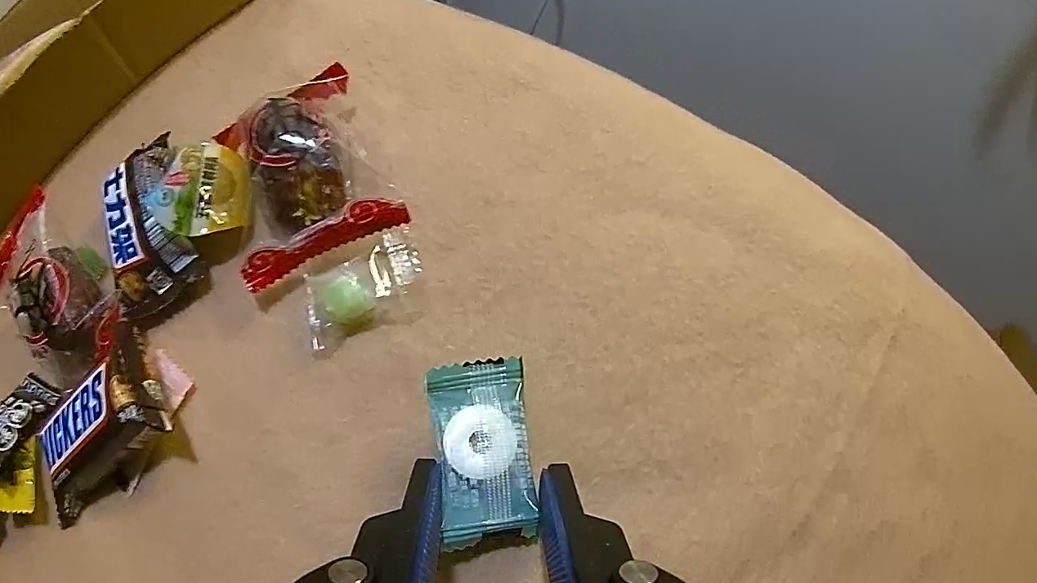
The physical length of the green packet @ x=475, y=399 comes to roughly 42 mm.
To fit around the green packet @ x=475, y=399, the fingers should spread 21 mm.
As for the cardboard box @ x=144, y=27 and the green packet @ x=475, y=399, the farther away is the cardboard box.
